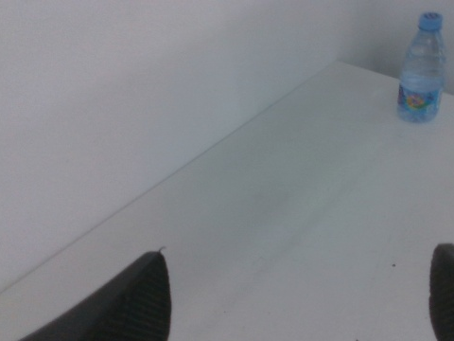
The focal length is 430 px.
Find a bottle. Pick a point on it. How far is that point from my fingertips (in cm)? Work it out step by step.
Where the fingertips would meet: at (297, 282), depth ≈ 11.9 cm
Bottle: at (423, 76), depth ≈ 61.8 cm
Forward = object depth - fingertip depth = 61.8 - 11.9 = 49.9 cm
Right of the fingertips ≈ 19.7 cm
Down from the fingertips ≈ -16.7 cm
Total distance = √(forward² + right² + down²) = √(49.9² + 19.7² + (-16.7)²) = 56.2 cm
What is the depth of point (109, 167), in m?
0.563
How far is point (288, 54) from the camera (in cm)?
75.6
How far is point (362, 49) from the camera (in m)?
0.934
